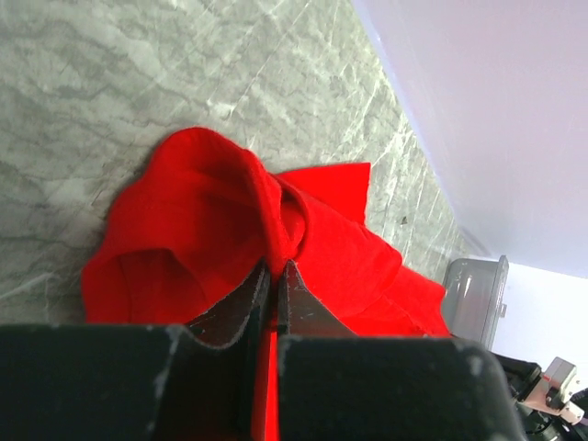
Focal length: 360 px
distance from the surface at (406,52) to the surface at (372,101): 46 millimetres.
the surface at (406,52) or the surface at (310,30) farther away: The surface at (406,52).
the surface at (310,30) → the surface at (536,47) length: 157 millimetres.
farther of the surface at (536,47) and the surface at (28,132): The surface at (536,47).
